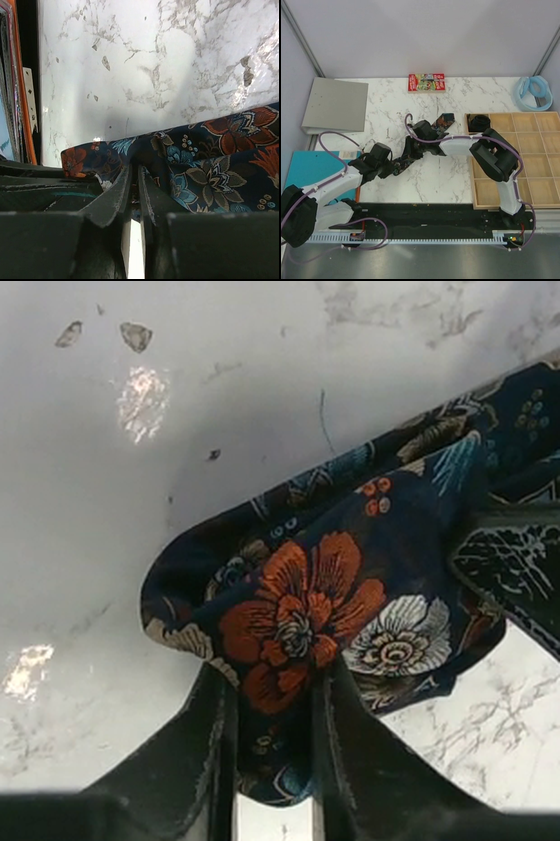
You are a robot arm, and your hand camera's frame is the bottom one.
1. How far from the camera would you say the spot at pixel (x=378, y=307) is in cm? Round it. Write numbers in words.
Fifteen centimetres
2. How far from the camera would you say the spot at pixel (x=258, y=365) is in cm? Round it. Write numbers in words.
Fourteen centimetres
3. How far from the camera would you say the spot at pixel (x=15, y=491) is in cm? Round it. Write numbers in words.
Thirteen centimetres
